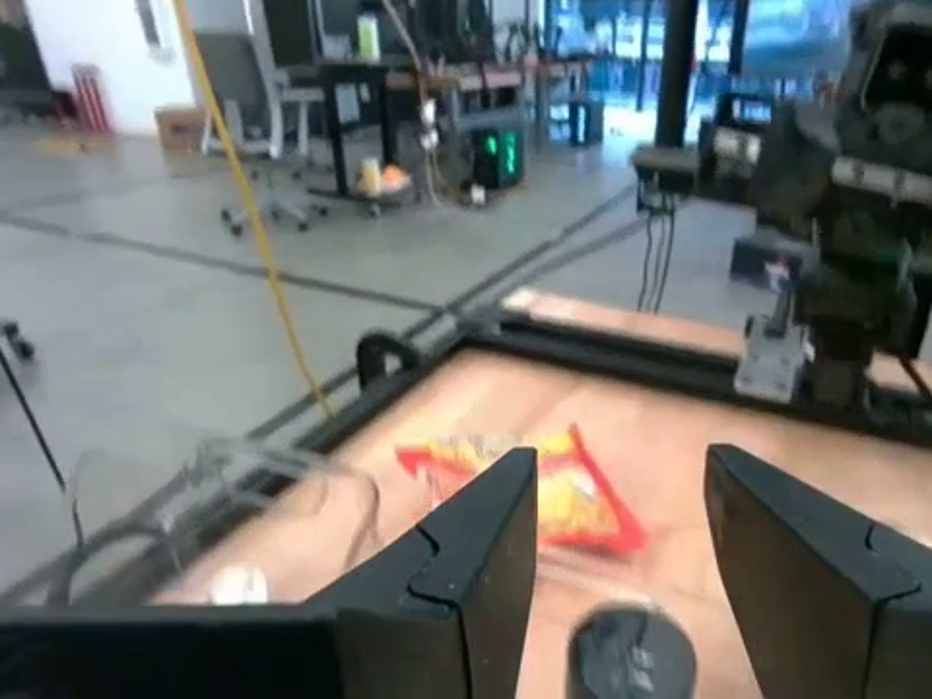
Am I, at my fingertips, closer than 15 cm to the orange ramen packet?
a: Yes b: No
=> b
